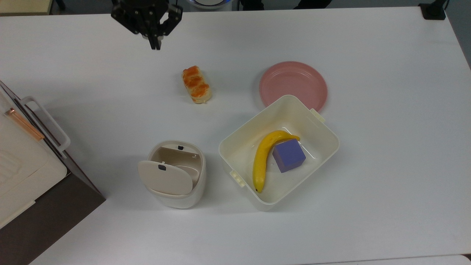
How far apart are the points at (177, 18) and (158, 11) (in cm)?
3.4
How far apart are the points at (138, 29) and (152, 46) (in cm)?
4.8
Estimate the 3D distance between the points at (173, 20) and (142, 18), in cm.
5.6
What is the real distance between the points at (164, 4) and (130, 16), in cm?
8.8
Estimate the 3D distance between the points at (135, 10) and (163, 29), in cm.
6.3
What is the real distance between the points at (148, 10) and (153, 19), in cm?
1.7
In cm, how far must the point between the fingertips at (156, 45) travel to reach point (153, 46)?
1.3
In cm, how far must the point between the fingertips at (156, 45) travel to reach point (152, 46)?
1.4
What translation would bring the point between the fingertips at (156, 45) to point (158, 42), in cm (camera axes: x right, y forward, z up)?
0.9, -2.4, -0.1
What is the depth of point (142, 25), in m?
0.600
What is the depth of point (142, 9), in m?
0.572
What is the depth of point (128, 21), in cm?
60.3
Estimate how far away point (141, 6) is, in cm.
53.4
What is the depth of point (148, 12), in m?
0.567
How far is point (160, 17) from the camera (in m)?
0.586
